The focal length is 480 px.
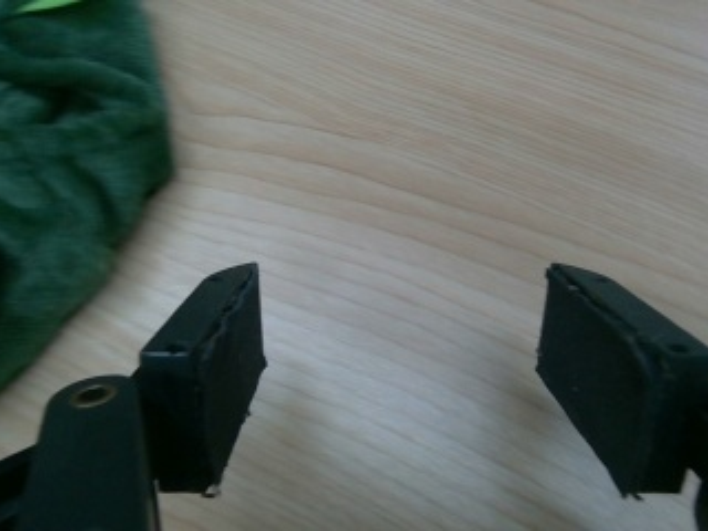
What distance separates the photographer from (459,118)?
15.6cm

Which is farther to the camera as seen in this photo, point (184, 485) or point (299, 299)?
point (299, 299)

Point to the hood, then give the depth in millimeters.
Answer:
(5, 167), 142 millimeters

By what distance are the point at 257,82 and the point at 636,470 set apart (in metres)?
0.16

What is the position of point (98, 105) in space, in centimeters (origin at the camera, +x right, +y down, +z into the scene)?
(-8.2, -5.2, 15.5)

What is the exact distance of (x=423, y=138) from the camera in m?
0.15

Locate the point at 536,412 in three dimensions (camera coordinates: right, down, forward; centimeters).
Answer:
(4.3, 3.5, 11.3)

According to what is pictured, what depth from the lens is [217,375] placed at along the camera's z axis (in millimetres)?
72

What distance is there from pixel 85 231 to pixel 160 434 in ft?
0.29

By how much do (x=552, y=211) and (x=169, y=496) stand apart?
0.12 m

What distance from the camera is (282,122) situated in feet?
0.53

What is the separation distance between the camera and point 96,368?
4.94 inches

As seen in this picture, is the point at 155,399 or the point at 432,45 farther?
the point at 432,45

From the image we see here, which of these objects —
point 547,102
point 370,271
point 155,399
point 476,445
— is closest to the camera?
point 155,399

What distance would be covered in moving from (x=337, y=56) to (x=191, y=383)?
0.14 m

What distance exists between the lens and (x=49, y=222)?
0.13m

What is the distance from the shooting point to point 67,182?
0.456ft

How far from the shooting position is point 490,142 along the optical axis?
15.0 centimetres
